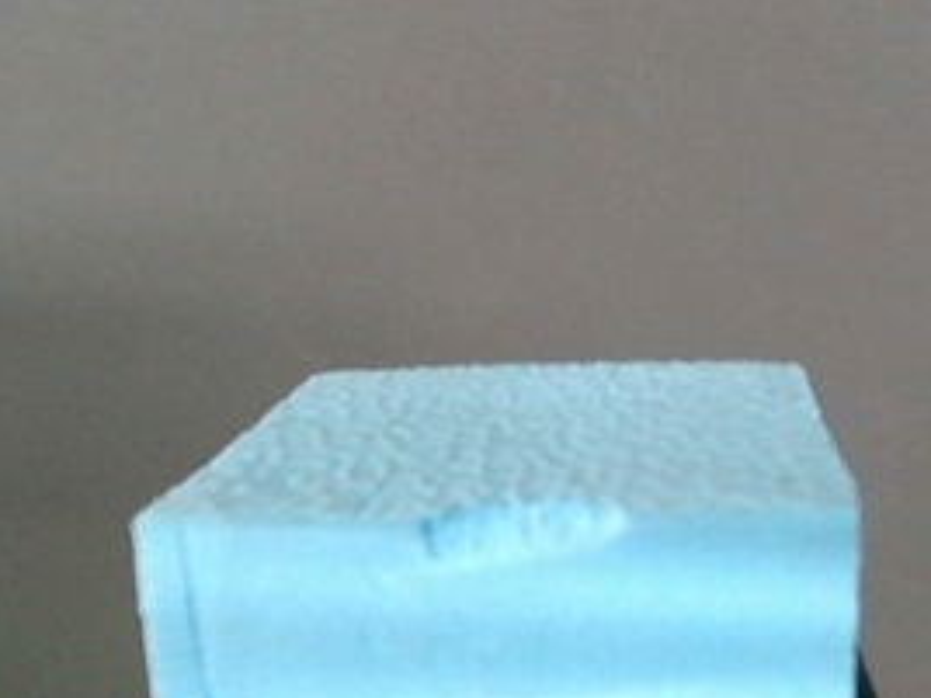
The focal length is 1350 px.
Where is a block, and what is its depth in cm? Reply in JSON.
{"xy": [501, 633], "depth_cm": 10.1}
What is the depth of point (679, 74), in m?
0.43
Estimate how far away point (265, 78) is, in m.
0.44
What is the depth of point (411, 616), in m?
0.10
